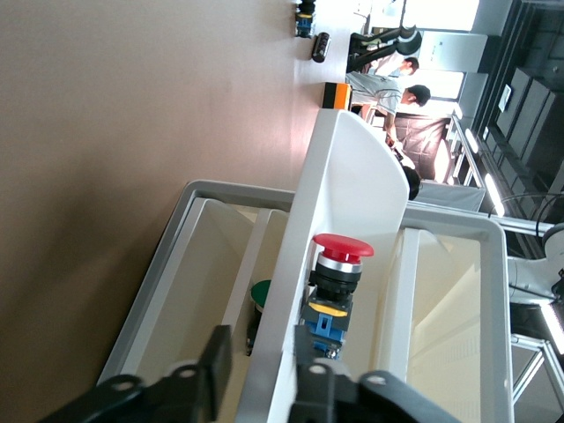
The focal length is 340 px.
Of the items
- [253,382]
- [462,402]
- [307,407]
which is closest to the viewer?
[307,407]

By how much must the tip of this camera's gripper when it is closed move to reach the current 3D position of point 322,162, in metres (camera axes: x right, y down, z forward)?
(0.032, -0.091, 0.025)

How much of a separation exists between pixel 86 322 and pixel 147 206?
0.319ft

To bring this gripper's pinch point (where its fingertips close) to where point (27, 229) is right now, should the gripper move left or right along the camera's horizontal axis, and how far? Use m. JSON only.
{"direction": "left", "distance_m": 0.131}

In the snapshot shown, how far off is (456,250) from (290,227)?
0.670 ft

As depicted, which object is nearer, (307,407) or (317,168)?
(307,407)

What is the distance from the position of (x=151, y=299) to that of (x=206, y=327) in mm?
102

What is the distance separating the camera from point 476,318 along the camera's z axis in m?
0.27

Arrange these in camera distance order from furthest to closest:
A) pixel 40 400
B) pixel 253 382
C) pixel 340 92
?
pixel 340 92 > pixel 40 400 > pixel 253 382

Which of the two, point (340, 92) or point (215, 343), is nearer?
point (215, 343)

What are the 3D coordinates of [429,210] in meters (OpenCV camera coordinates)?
(0.124, -0.004, 0.292)

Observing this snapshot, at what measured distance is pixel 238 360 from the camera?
1.015 ft

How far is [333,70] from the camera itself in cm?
106.6

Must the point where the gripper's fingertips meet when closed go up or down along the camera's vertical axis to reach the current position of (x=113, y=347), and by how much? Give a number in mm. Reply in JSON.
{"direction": "down", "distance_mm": 43}

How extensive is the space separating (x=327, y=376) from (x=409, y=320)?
167mm

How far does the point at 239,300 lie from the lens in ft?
0.93

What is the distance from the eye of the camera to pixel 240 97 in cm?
42.4

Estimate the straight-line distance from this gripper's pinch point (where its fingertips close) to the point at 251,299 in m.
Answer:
0.15

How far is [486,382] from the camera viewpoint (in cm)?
23.4

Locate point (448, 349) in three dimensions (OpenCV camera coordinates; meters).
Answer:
(0.166, 0.136, 0.344)

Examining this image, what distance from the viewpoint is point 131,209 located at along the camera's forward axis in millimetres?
266

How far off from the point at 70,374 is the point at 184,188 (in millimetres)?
177

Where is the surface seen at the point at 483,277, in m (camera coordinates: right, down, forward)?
(0.159, 0.049, 0.271)

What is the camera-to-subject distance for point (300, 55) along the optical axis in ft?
2.18

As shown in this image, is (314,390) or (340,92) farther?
(340,92)

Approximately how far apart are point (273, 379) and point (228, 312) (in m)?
0.14

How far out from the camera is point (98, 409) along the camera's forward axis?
97 millimetres
